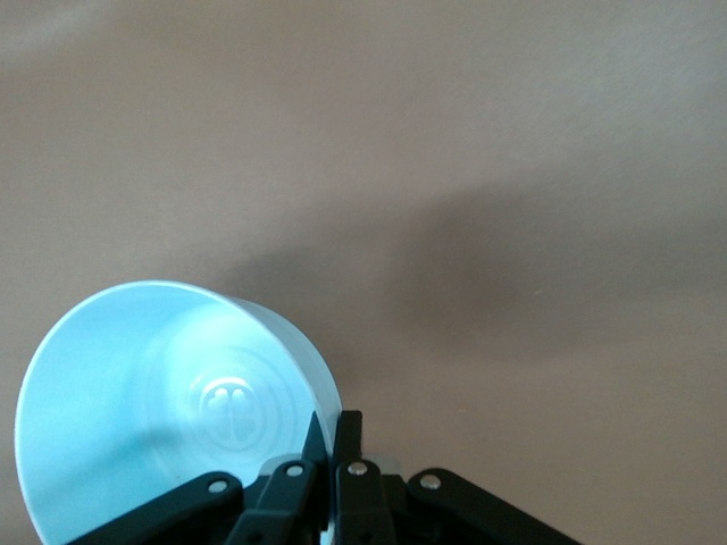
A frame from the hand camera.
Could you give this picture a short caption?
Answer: Gripper holding a light blue cup
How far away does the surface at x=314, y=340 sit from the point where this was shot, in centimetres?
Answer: 32.9
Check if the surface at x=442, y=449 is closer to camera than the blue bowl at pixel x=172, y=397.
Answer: no
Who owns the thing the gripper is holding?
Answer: The photo can't tell me that.
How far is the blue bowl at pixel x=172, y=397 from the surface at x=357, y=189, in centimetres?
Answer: 17.0
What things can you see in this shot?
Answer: I can see a light blue cup, a black gripper with metal screws, and a plain brownish-grey surface.
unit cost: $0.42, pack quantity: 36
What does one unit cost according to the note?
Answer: One unit costs $0.42.
